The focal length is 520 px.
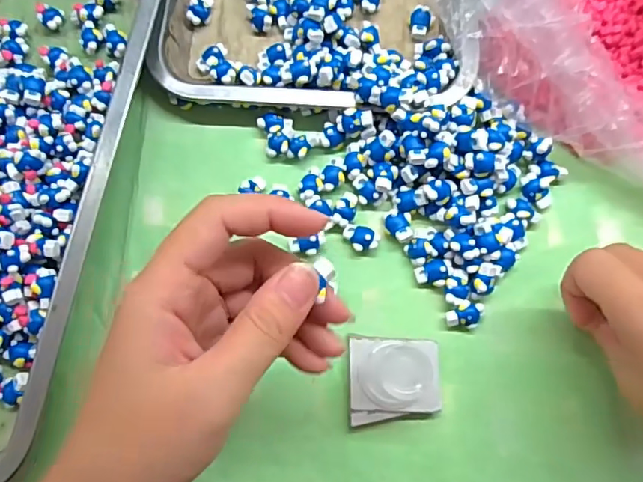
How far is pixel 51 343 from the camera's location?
10.03 inches

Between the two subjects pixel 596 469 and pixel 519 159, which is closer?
pixel 596 469

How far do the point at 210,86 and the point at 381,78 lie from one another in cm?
10.7

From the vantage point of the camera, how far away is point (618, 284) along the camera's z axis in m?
0.249

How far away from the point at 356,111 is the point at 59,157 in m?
0.184

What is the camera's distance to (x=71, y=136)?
30.0cm

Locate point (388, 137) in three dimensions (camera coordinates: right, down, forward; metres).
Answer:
(0.039, -0.061, 0.309)

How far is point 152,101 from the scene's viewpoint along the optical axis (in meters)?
0.334

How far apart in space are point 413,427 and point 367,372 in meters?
0.040

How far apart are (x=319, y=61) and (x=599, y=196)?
194mm

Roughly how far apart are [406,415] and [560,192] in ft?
0.550

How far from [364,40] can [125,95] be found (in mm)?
156

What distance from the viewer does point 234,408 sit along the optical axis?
6.80 inches

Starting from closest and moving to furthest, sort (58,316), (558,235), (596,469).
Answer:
(58,316) < (596,469) < (558,235)

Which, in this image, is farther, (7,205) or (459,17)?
(459,17)

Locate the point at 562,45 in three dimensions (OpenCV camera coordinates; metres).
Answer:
(0.135, -0.110, 0.300)

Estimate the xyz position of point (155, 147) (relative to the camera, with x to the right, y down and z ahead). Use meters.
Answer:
(-0.108, -0.061, 0.328)

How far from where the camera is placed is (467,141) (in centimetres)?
30.7

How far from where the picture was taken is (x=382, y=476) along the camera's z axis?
0.284 meters

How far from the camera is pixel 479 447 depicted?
0.948ft

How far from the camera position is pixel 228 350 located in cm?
17.5

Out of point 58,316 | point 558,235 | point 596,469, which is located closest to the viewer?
point 58,316
